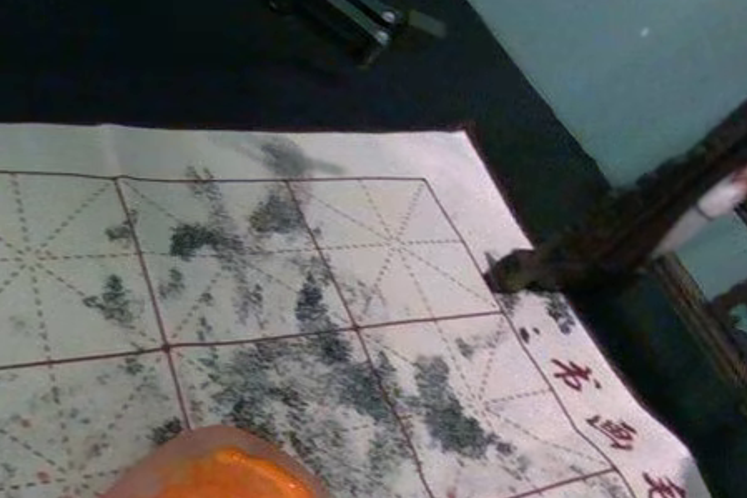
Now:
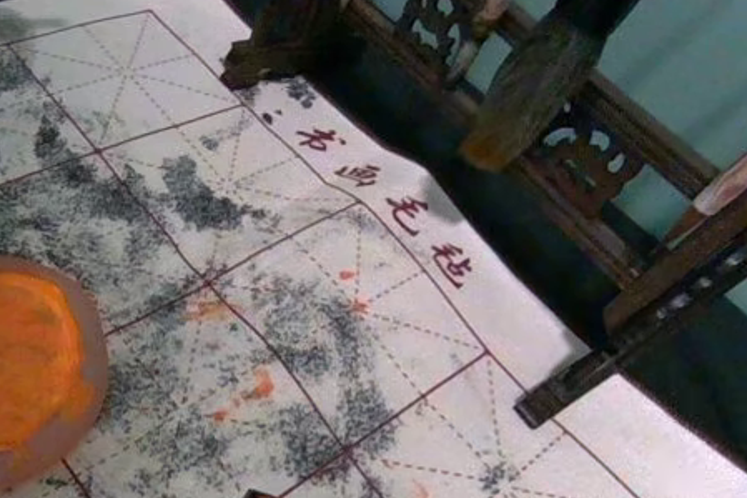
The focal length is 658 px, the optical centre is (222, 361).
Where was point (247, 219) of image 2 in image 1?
[492, 450]
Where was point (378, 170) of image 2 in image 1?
[634, 433]
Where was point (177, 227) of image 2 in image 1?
[423, 442]
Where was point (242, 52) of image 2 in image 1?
[522, 262]
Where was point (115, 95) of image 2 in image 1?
[381, 267]
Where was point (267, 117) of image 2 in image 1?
[524, 333]
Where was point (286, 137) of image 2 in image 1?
[541, 363]
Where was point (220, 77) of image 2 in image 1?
[484, 274]
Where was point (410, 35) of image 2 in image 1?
[725, 315]
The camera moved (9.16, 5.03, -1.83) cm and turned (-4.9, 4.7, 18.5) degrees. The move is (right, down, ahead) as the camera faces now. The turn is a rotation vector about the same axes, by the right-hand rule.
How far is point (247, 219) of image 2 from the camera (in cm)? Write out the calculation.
Same point in image 1: (492, 450)
Lens distortion: small
With the camera's turn undone = (492, 450) rotated by (4.9, -4.7, -18.5) degrees = (436, 314)
Shift in x = 436 - 247 = 189 px
Pixels from centre = 436 - 222 = 214 px
Depth = (focal length * move right - pixels from centre * move ahead) / shift = (658 * 9.16 - 214 * (-1.83)) / 189 = (6027.28 - (-391.62)) / 189 = 6418.9 / 189 = 34.0 cm
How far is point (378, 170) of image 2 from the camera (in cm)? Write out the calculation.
Same point in image 1: (634, 433)
Lens distortion: small
With the camera's turn undone = (634, 433) rotated by (4.9, -4.7, -18.5) degrees = (557, 255)
Shift in x = 557 - 378 = 179 px
Pixels from centre = 557 - 222 = 335 px
Depth = (focal length * move right - pixels from centre * move ahead) / shift = (658 * 9.16 - 335 * (-1.83)) / 179 = (6027.28 - (-613.05)) / 179 = 6640.33 / 179 = 37.1 cm
